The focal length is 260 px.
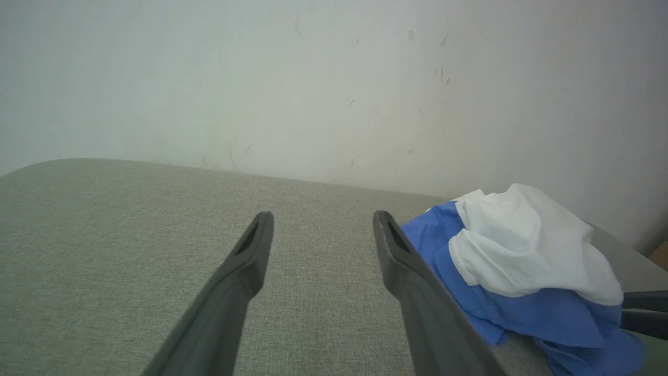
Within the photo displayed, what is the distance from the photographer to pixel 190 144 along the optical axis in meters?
0.536

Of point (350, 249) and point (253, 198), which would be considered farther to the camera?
point (253, 198)

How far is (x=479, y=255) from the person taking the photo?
0.666 feet

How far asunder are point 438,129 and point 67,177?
24.87 inches

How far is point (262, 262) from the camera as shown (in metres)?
0.086

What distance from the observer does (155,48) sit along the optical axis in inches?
17.59

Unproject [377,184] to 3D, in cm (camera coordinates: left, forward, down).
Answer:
(-10.5, 60.9, 0.6)

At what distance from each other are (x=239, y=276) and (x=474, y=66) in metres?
0.579

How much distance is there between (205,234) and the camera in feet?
0.869

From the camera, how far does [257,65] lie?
47.4cm

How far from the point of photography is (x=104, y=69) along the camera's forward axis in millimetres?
453

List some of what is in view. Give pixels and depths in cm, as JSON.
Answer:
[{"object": "garment", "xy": [522, 260], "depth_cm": 17.8}, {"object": "pale wall", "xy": [313, 79], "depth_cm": 49.2}]

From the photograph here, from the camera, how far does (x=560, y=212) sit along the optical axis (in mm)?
217

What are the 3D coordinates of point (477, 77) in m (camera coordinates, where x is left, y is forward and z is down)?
(-0.288, 0.508, -0.208)

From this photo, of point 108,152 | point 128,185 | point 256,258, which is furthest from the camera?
point 108,152

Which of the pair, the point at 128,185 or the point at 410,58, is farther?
the point at 410,58

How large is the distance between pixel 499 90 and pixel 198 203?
1.929ft

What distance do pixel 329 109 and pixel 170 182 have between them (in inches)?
12.23
